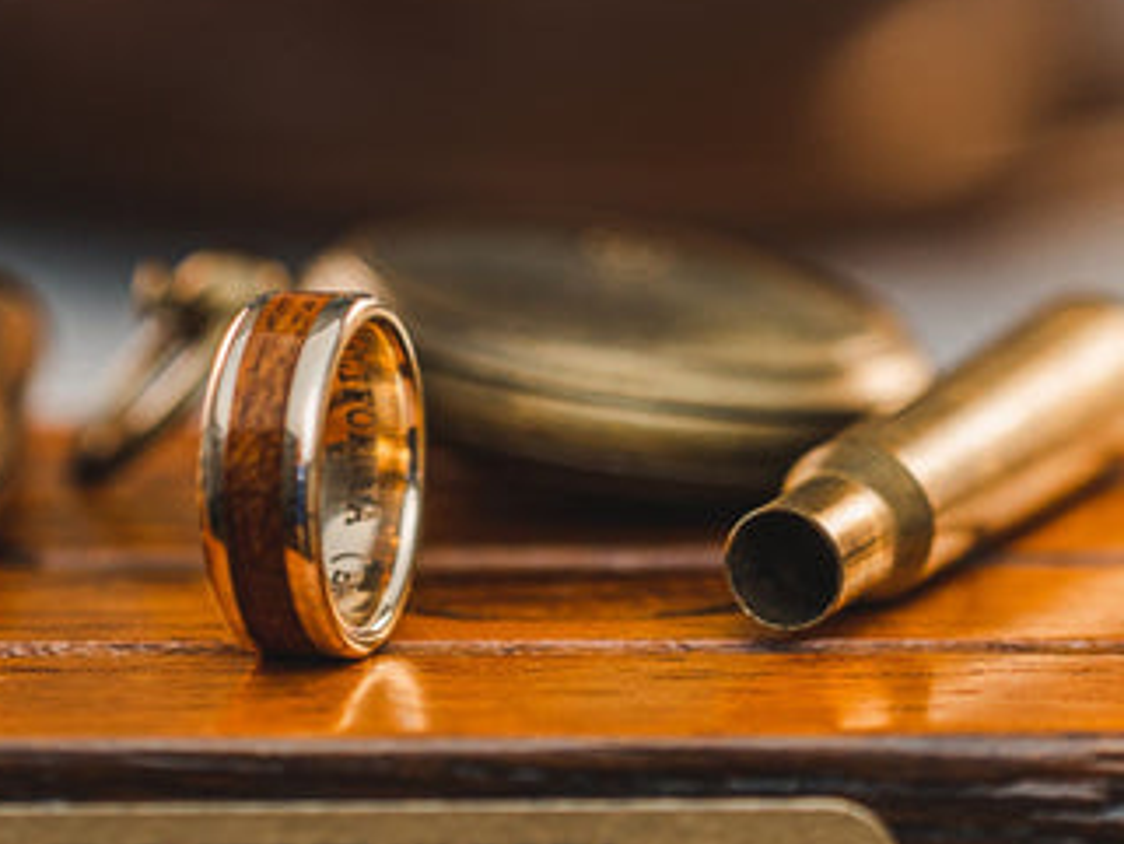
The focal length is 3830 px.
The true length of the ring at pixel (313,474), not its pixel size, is 22 millimetres.
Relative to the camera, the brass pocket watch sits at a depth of 282 millimetres.
